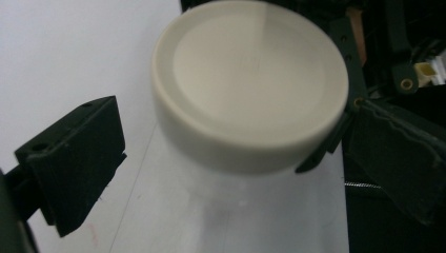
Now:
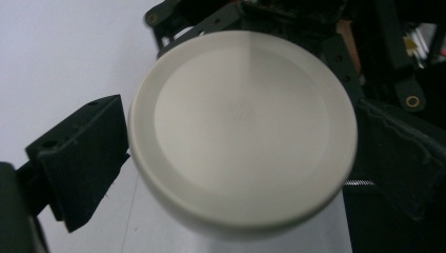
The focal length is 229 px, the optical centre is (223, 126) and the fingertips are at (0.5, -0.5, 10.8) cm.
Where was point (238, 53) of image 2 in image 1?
[254, 18]
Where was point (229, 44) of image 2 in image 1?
[247, 11]
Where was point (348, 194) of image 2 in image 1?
[351, 194]
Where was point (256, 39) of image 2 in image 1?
[271, 9]
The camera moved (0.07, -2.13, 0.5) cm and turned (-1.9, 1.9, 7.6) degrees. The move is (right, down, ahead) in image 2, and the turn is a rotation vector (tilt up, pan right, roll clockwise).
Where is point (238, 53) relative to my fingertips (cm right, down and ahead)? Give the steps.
In image 1: (254, 18)
Lens distortion: small
Without the rotation = (254, 18) rotated by (1.9, -1.9, -7.6) degrees = (232, 6)
Disparity in y = 6 - 53 = -47 px
Pixels from centre = 6 - 126 = -120 px
Depth = (focal length * move down - pixels from centre * move ahead) / disparity = (229 * (-2.13) - (-120) * 0.5) / (-47) = (-487.77 - (-60)) / (-47) = -427.77 / (-47) = 9.1 cm
Right of the camera = (x - centre x) * depth / focal length = (238 - 223) * 9.1 / 229 = 0.6 cm
Down from the camera = (y - centre y) * depth / focal length = (53 - 126) * 9.1 / 229 = -2.9 cm
From the fingertips = (right, down, depth) - fingertips = (0.6, -2.9, 9.1) - (0.5, -0.5, 10.8) = (0.1, -2.4, -1.7) cm
Between the fingers? no
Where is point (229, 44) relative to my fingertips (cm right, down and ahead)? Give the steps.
In image 1: (247, 11)
Lens distortion: small
Without the rotation = (247, 11) rotated by (1.9, -1.9, -7.6) degrees = (224, 0)
Disparity in y = 0 - 44 = -44 px
Pixels from centre = 0 - 126 = -126 px
Depth = (focal length * move down - pixels from centre * move ahead) / disparity = (229 * (-2.13) - (-126) * 0.5) / (-44) = (-487.77 - (-63)) / (-44) = -424.77 / (-44) = 9.7 cm
Right of the camera = (x - centre x) * depth / focal length = (229 - 223) * 9.7 / 229 = 0.3 cm
Down from the camera = (y - centre y) * depth / focal length = (44 - 126) * 9.7 / 229 = -3.5 cm
From the fingertips = (right, down, depth) - fingertips = (0.3, -3.5, 9.7) - (0.5, -0.5, 10.8) = (-0.2, -3.0, -1.1) cm
Between the fingers? no
